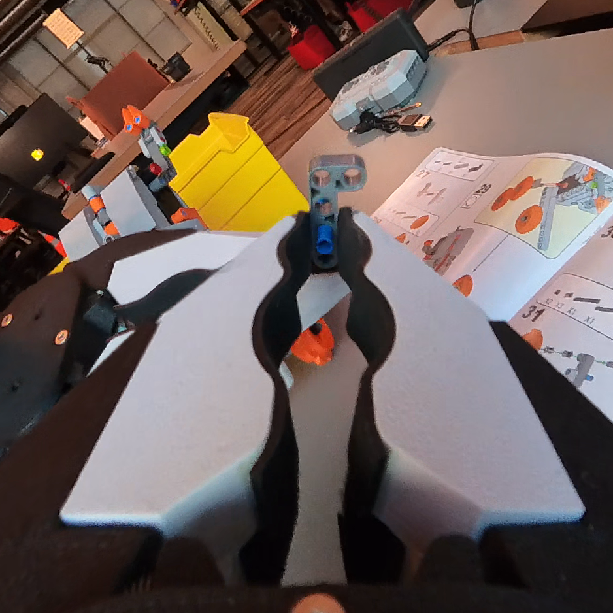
**How far does the surface at [191, 213] lie from the point of view of this shot (cm)? Just the number.**
32.7

**How far does the surface at [271, 132] lie from the point of view of this shot (cm)? Just the number.**
395.1

**How far does the surface at [280, 263] lie from the point of view of this shot (cm)? Just the number.**
11.2

